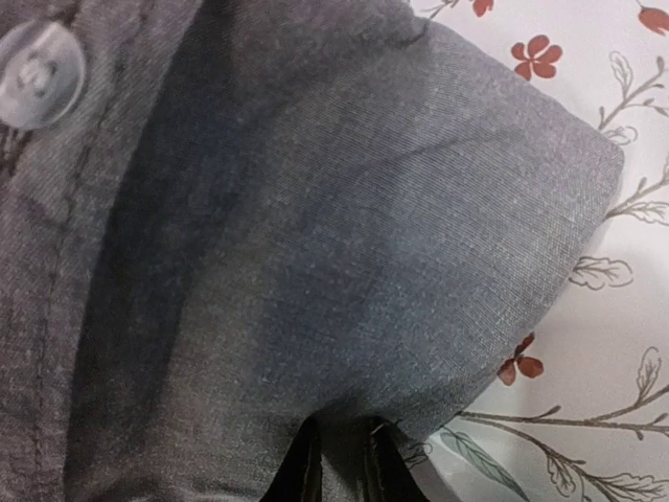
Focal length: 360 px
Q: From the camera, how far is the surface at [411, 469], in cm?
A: 8.7
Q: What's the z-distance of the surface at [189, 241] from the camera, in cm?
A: 8.2
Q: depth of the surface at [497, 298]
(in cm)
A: 7.9
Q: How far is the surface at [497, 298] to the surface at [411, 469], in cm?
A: 5.4
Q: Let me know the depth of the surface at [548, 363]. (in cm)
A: 6.8
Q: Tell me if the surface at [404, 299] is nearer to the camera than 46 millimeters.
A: No.
